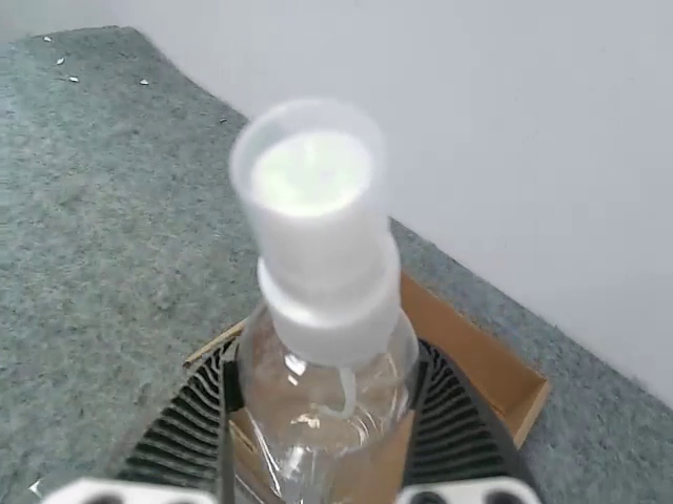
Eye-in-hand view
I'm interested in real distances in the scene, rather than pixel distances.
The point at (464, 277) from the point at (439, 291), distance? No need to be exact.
Roughly 35 millimetres.

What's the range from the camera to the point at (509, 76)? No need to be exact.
Roughly 332 millimetres.

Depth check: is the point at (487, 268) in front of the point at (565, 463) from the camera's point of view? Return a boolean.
False

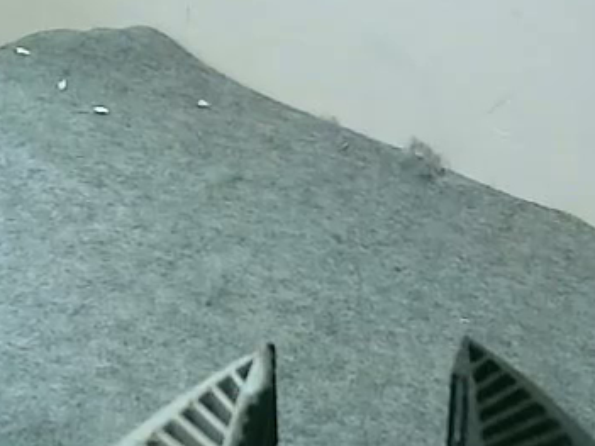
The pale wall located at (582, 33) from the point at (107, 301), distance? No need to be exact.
Roughly 342 millimetres.

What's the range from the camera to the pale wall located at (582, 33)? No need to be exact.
Roughly 494 millimetres.

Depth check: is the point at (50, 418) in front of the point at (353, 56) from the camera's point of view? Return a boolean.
True

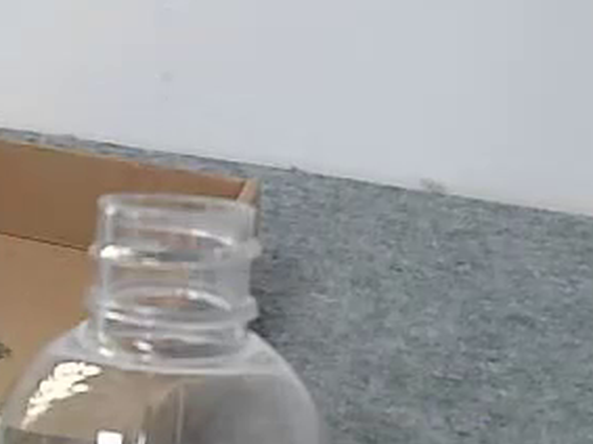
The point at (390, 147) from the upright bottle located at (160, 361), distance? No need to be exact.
Roughly 381 millimetres.

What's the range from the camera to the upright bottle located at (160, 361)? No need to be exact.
Roughly 113 millimetres.

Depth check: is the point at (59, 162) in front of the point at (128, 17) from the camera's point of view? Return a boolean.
True

